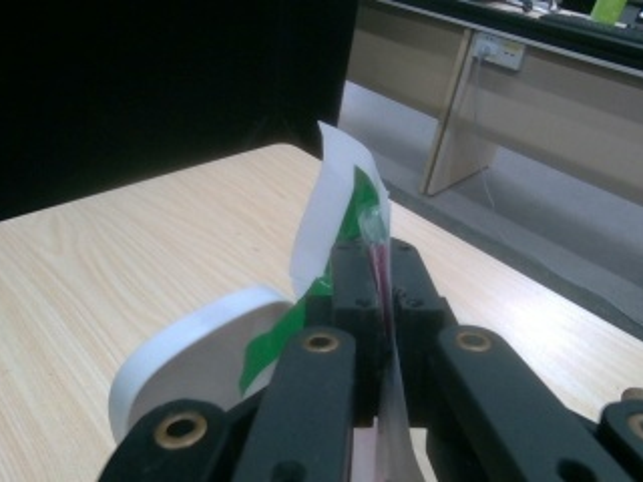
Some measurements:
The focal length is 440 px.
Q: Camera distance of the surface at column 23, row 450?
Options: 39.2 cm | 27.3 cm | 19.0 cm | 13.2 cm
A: 27.3 cm
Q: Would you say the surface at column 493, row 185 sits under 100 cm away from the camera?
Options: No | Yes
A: No
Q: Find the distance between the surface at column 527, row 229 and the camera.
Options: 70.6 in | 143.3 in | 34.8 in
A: 70.6 in
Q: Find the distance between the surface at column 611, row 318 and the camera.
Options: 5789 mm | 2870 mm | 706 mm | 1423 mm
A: 1423 mm
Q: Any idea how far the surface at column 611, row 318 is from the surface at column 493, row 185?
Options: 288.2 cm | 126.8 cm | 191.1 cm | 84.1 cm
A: 84.1 cm
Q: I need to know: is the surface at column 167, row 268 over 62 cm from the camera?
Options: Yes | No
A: No
